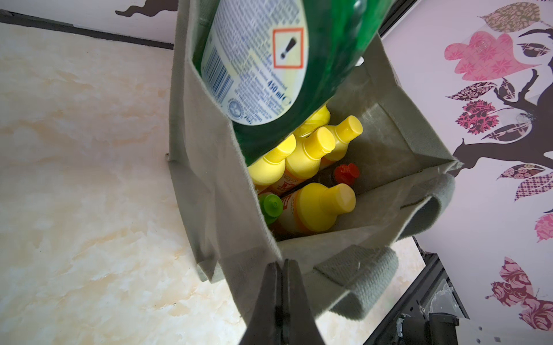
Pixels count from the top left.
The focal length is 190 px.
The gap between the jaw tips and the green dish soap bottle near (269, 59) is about ten centimetres.
